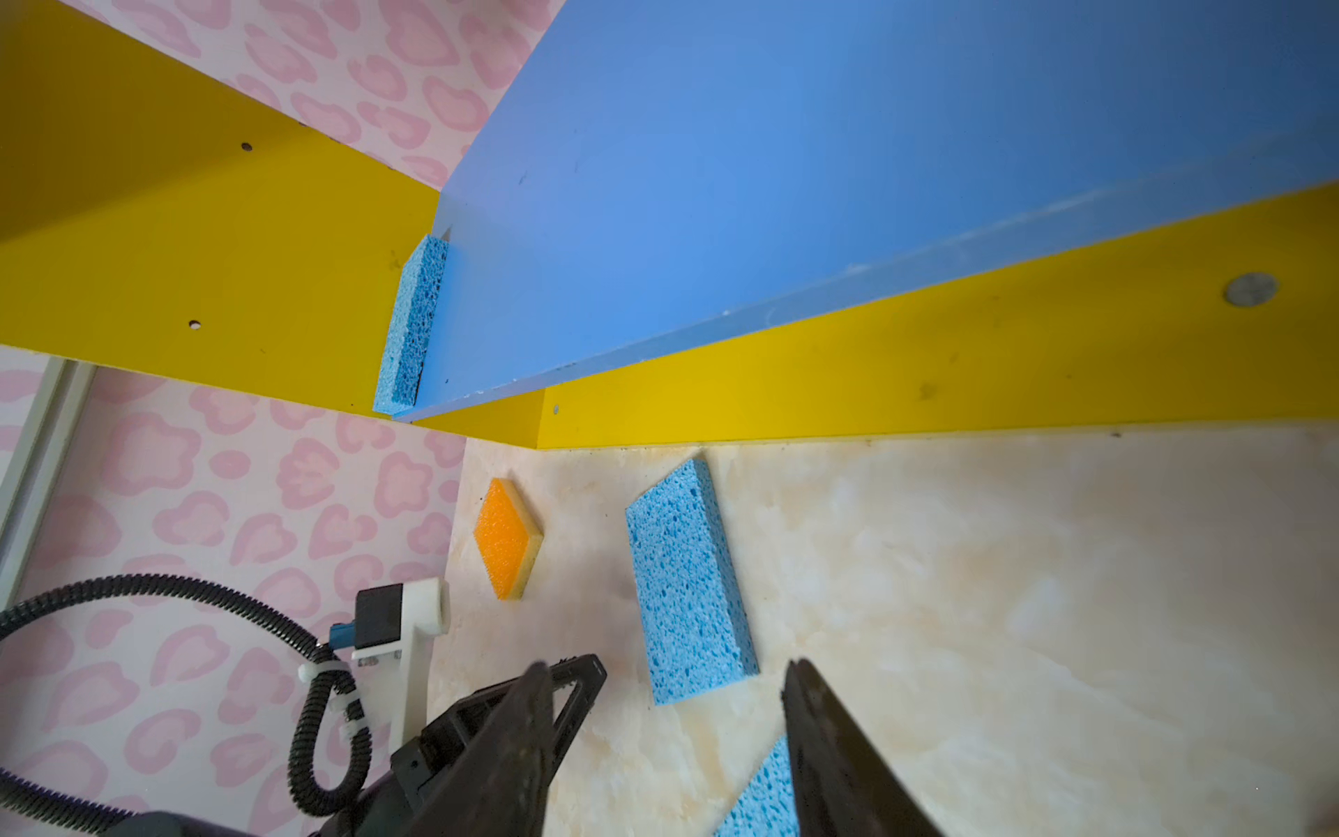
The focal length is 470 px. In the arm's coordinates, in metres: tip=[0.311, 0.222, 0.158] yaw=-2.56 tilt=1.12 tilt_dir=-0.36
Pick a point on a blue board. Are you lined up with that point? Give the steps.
Blue board: at (736, 167)
Where the gripper would land if lowered vertically: (951, 644)
Offset right in the image ≈ 0.026 m, after correcting for the viewing angle (in raw pixels, the point is left of the landing spot)
Offset up in the image ≈ 0.109 m
Image right, in the arm's axes = (cos(yaw), sin(yaw)) = (cos(-2.56), sin(-2.56)) = (-0.836, -0.549)
Image up, in the arm's axes = (-sin(yaw), cos(yaw)) = (0.549, -0.836)
Move = offset right × image right + offset up × image up = 0.026 × (-0.836, -0.549) + 0.109 × (0.549, -0.836) = (0.038, -0.105) m
New position = tip + move = (0.311, 0.222) + (0.038, -0.105) = (0.349, 0.117) m
Length of the move = √(0.038² + (-0.105)²) = 0.112 m
Lined up (within 0.02 m)? 0.112 ≥ 0.02, so no
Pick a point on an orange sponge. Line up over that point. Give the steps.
Orange sponge: at (509, 538)
Where the gripper would land if lowered vertically: (951, 644)
Offset right in the image ≈ -0.385 m
Offset up in the image ≈ 0.072 m
Image right, in the arm's axes = (cos(yaw), sin(yaw)) = (cos(-2.56), sin(-2.56)) = (-0.836, -0.549)
Image up, in the arm's axes = (-sin(yaw), cos(yaw)) = (0.549, -0.836)
Move = offset right × image right + offset up × image up = -0.385 × (-0.836, -0.549) + 0.072 × (0.549, -0.836) = (0.361, 0.151) m
New position = tip + move = (0.311, 0.222) + (0.361, 0.151) = (0.672, 0.373) m
Length of the move = √(0.361² + 0.151²) = 0.391 m
Lined up already (within 0.02 m)? 0.391 ≥ 0.02, so no
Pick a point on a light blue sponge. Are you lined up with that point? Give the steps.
Light blue sponge: at (769, 806)
Where the gripper would land if lowered vertically: (951, 644)
Offset right in the image ≈ -0.084 m
Offset up in the image ≈ -0.067 m
Image right, in the arm's axes = (cos(yaw), sin(yaw)) = (cos(-2.56), sin(-2.56)) = (-0.836, -0.549)
Image up, in the arm's axes = (-sin(yaw), cos(yaw)) = (0.549, -0.836)
Move = offset right × image right + offset up × image up = -0.084 × (-0.836, -0.549) + (-0.067) × (0.549, -0.836) = (0.033, 0.102) m
New position = tip + move = (0.311, 0.222) + (0.033, 0.102) = (0.344, 0.324) m
Length of the move = √(0.033² + 0.102²) = 0.107 m
Lined up (within 0.02 m)? 0.107 ≥ 0.02, so no
